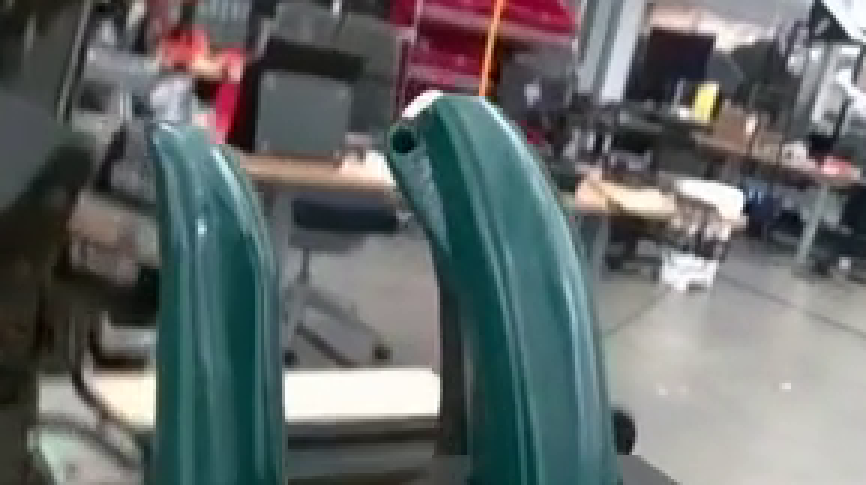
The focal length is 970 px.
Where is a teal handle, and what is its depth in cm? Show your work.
Pixel: (223, 369)
Endpoints: (157, 407), (283, 407)
Apparent span = 283 − 157 = 126 px
True span ≈ 1.4 cm
Distance = focal length × true span ÷ apparent span = 970 × 1.4 ÷ 126 = 10.8 cm
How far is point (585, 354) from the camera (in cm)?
9.1
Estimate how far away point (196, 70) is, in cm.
214.5
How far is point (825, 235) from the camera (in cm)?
587.7
